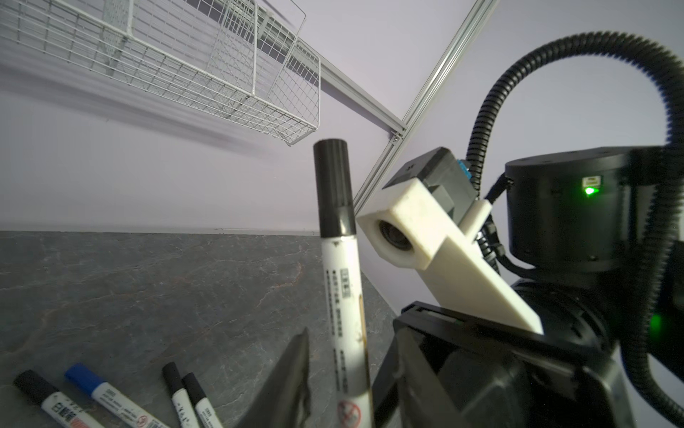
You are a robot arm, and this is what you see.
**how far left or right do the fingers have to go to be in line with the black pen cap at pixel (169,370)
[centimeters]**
Maybe 21.0 cm to the left.

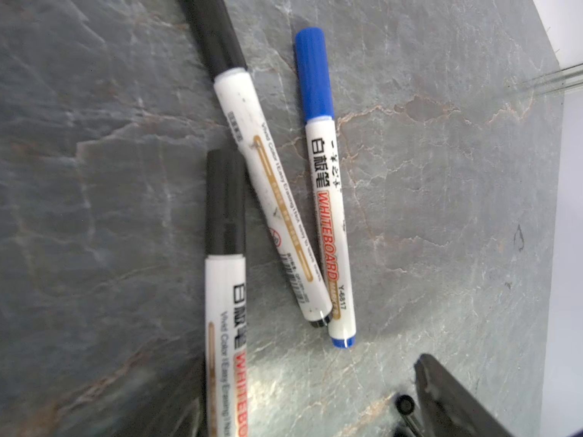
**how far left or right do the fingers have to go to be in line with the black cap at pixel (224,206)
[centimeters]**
Maybe 2.8 cm to the left.

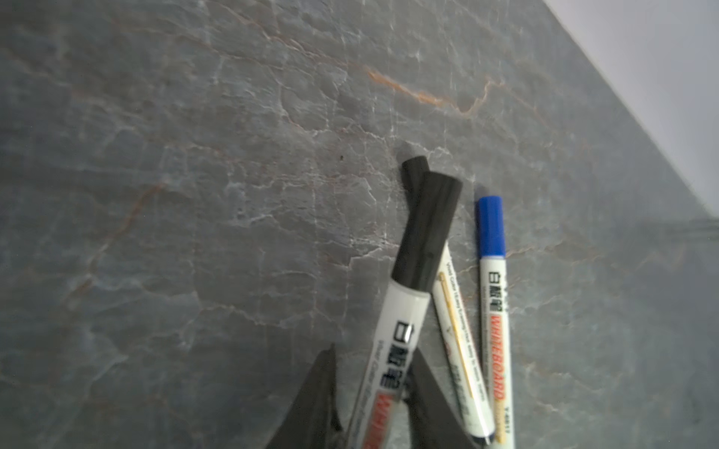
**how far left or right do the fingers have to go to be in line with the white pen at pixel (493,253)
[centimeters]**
Maybe 7.6 cm to the right.

